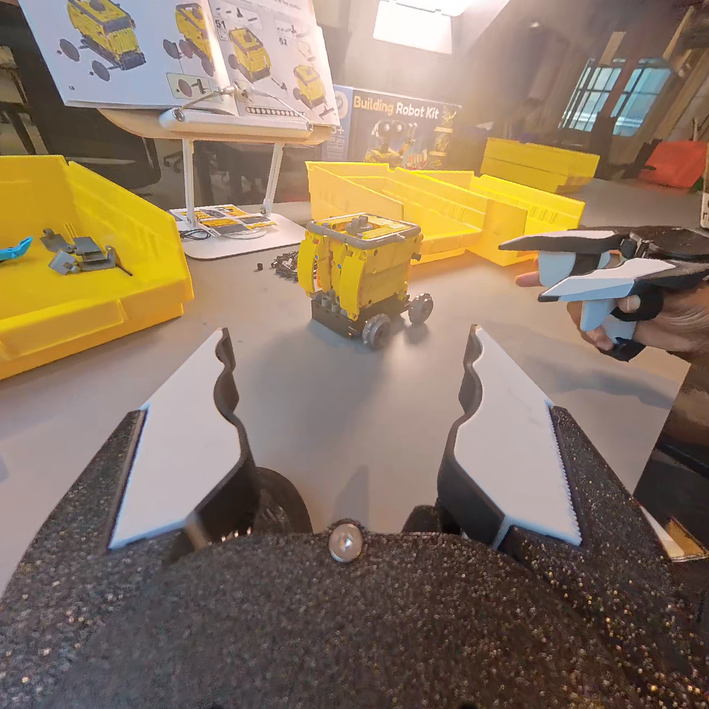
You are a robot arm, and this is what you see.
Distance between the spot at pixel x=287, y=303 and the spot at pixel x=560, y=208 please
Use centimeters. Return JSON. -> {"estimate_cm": 60.7}
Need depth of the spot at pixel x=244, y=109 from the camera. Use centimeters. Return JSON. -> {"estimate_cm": 39.4}
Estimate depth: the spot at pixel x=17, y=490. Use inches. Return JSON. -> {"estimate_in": 7.0}
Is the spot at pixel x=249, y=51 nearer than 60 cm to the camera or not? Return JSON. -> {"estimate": true}
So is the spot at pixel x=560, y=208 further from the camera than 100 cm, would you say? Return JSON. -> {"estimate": false}
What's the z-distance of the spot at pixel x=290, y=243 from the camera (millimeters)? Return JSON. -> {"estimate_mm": 510}
